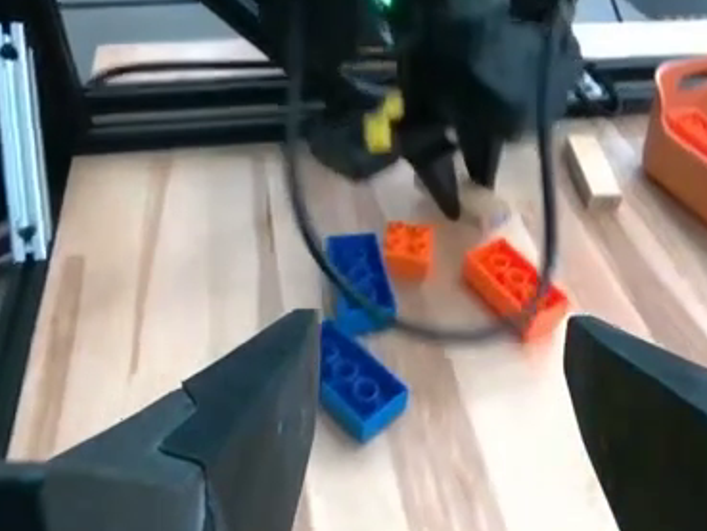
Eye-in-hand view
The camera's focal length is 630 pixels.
Operator: Toward the blue block at pixel [364, 393] in the image: is the orange block at pixel [410, 236] moved up or down?
Robot: down
Operator: Which sideways direction should the gripper take to line up with the blue block at pixel [364, 393]?
Robot: left
Operator: Advancing 100mm: do the gripper fingertips stop short of the blue block at pixel [364, 393]?
Robot: yes
